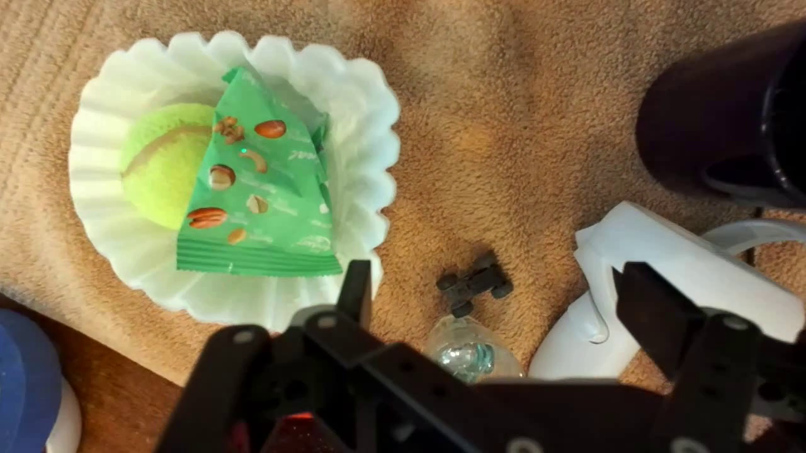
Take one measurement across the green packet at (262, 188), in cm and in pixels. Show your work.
True size ≈ 8.4 cm
Endpoints: (258, 274), (268, 90)
Size in pixels = √((268 − 258)² + (274 − 90)²) = 184 px
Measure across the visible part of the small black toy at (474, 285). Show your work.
True size ≈ 3.6 cm
Endpoints: (448, 299), (503, 270)
Size in pixels = √((503 − 448)² + (299 − 270)²) = 62 px
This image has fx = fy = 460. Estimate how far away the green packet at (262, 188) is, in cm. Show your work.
Depth = focal length × true size ÷ size in pixels = 460 × 8.4 ÷ 184 = 21.0 cm
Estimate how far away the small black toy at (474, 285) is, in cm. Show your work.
Depth = focal length × true size ÷ size in pixels = 460 × 3.6 ÷ 62 = 26.7 cm
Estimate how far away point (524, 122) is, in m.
0.261
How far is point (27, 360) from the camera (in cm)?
24.3
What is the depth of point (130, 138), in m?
0.214
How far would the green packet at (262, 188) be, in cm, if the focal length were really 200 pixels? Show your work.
Depth = focal length × true size ÷ size in pixels = 200 × 8.4 ÷ 184 = 9.1 cm
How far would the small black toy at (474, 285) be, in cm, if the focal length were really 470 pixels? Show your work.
Depth = focal length × true size ÷ size in pixels = 470 × 3.6 ÷ 62 = 27.3 cm
